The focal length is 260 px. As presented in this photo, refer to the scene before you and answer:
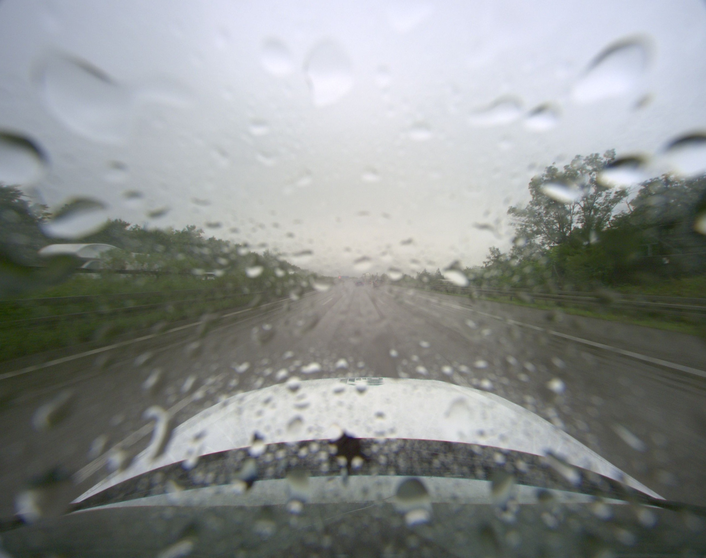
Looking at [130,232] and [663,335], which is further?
[130,232]

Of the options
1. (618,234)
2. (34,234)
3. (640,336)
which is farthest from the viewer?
(618,234)

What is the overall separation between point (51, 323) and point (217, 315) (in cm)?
626

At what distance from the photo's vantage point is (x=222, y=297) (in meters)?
14.1

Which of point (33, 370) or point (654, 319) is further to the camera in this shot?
point (654, 319)

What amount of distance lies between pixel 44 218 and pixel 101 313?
2890 cm

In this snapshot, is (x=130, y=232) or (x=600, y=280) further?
(x=130, y=232)

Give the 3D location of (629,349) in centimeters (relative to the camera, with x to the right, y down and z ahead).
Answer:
(574, 150, 557)

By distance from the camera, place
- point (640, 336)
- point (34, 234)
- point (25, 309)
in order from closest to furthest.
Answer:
point (25, 309)
point (640, 336)
point (34, 234)

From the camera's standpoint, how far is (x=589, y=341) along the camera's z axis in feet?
20.7

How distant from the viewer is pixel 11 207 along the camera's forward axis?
2152cm

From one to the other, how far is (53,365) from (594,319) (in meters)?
15.0

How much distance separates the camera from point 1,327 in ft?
17.0

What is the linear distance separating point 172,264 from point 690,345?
18.0 m

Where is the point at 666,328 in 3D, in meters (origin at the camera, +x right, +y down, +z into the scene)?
(8.75, 1.44, 7.50)

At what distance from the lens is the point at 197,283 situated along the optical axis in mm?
14135

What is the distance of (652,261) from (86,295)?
19.9 m

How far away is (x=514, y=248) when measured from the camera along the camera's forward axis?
41439 mm

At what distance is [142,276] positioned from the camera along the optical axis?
36.7 feet

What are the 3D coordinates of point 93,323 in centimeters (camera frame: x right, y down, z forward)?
(-683, 118, 681)

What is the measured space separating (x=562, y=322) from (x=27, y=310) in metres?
14.2

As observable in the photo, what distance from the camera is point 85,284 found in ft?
27.2

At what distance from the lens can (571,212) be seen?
35120 mm
